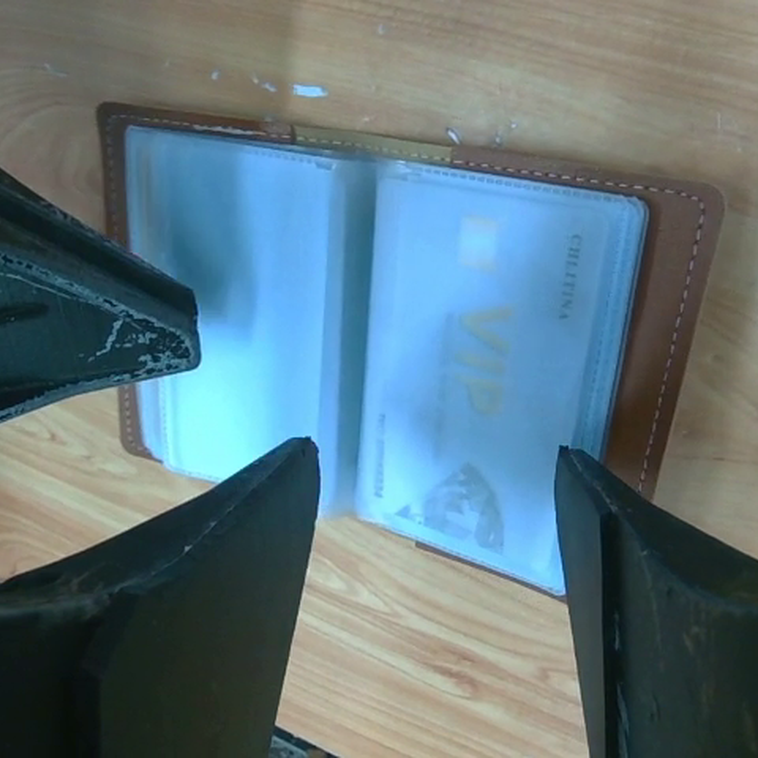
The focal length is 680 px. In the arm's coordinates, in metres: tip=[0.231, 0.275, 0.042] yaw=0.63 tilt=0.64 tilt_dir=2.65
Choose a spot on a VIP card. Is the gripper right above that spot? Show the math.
VIP card: at (487, 387)
Going straight down, the gripper lands at: (453, 435)
Gap right in the picture: about 0.008 m
Gap up in the picture: about 0.013 m
Picture right, in the arm's axes = (cos(yaw), sin(yaw)) = (cos(0.63), sin(0.63)) = (0.808, 0.589)
Picture up, in the arm's axes = (-sin(yaw), cos(yaw)) = (-0.589, 0.808)
Move = gap right * picture right + gap up * picture up = 0.008 * (0.808, 0.589) + 0.013 * (-0.589, 0.808) = (-0.001, 0.015) m
Target = tip + move = (0.231, 0.275) + (-0.001, 0.015) = (0.230, 0.290) m
Length of the move = sqrt((-0.001)^2 + 0.015^2) = 0.015 m
Lined up (within 0.02 m)? 0.015 < 0.02, so yes
